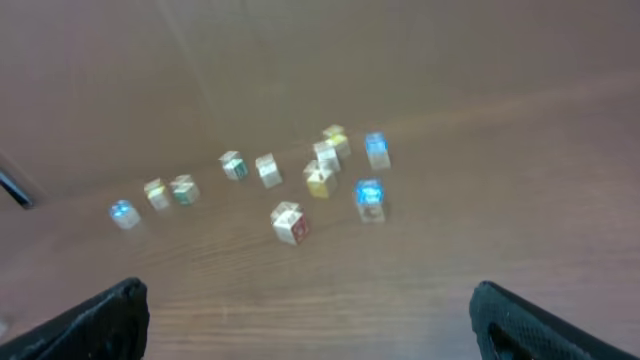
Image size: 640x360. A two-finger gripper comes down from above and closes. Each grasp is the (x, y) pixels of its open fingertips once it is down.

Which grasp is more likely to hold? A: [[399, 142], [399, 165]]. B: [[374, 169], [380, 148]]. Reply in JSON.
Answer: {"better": "B", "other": "misses"}

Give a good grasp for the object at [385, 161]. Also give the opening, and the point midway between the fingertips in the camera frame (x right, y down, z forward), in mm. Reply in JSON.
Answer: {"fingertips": [[363, 160], [396, 155]], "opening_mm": 51, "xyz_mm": [97, -32, 503]}

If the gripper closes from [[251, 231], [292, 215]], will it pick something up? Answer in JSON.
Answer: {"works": false, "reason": "slips"}

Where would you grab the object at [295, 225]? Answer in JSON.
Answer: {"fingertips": [[272, 240], [314, 220]]}

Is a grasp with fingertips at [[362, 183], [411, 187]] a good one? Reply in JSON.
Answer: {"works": false, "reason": "misses"}

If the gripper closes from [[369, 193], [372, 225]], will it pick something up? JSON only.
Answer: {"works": true}

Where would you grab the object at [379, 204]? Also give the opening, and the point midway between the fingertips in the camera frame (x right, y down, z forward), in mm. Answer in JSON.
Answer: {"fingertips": [[353, 210], [395, 204]], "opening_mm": 53, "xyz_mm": [71, 36, 406]}

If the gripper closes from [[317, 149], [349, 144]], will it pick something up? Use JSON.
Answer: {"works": false, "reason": "slips"}

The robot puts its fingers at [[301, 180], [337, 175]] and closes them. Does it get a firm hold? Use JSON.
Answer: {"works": true}

